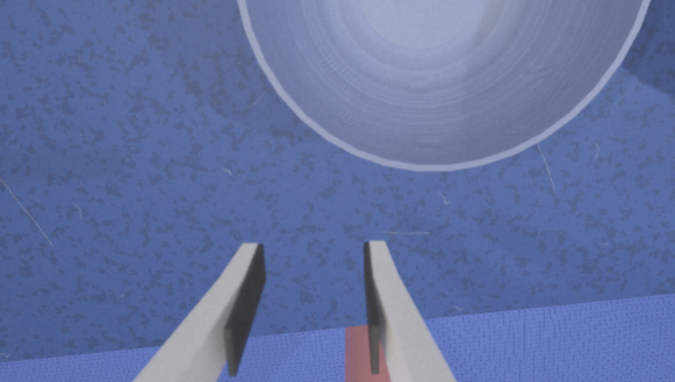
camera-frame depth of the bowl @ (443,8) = 0.224 m.
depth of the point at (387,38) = 0.230 m.
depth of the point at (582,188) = 0.263 m.
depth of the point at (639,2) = 0.168 m.
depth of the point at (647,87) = 0.240 m.
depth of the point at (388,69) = 0.233 m.
